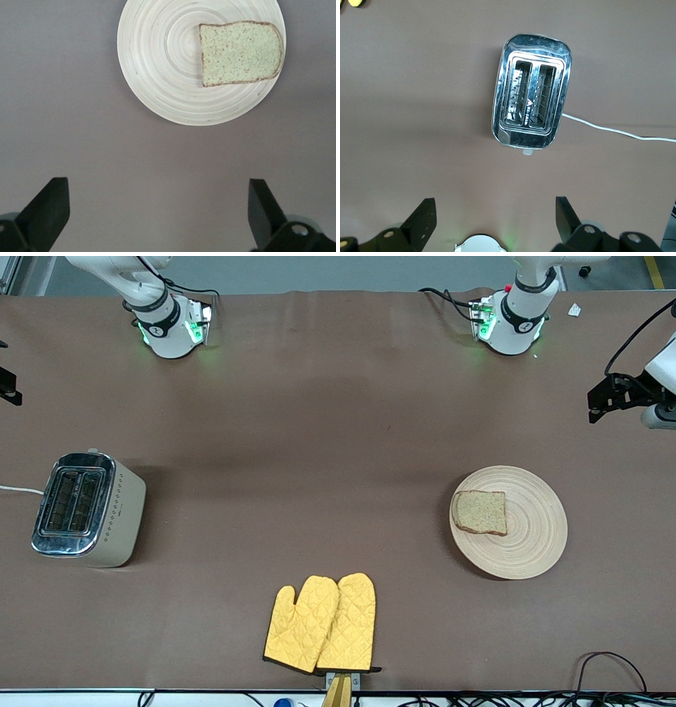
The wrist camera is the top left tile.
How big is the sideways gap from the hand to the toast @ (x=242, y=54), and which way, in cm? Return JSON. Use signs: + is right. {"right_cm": 12.6}
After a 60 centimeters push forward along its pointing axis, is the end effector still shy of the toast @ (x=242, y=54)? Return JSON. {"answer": false}
